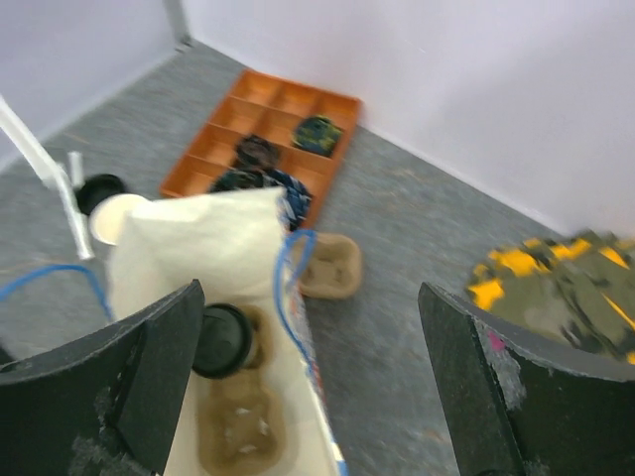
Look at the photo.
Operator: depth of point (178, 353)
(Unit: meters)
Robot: That's 0.121m.
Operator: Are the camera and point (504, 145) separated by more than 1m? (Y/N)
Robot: N.
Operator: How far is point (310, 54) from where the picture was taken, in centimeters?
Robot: It's about 77.5cm away.
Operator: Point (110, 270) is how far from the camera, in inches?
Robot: Roughly 13.1in.
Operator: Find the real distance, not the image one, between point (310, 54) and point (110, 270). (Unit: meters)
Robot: roughly 0.617m
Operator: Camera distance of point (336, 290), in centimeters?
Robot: Roughly 57.6cm.
